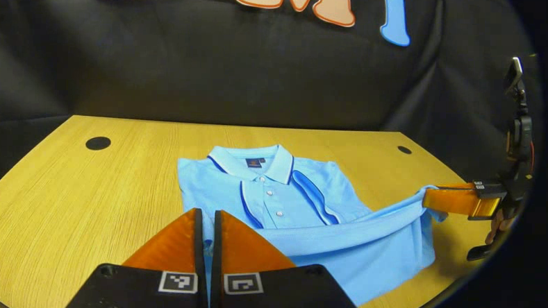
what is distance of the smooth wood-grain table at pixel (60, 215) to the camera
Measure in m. Roughly 0.176 metres from the viewpoint.
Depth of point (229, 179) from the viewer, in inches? It's roughly 13.8 inches from the lens.
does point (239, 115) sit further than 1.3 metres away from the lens No
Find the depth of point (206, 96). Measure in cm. Depth: 46.6 centimetres.
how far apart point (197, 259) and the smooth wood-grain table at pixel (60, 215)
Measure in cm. It's about 25.0 centimetres.
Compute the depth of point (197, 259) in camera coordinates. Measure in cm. The depth is 8.9 centimetres.
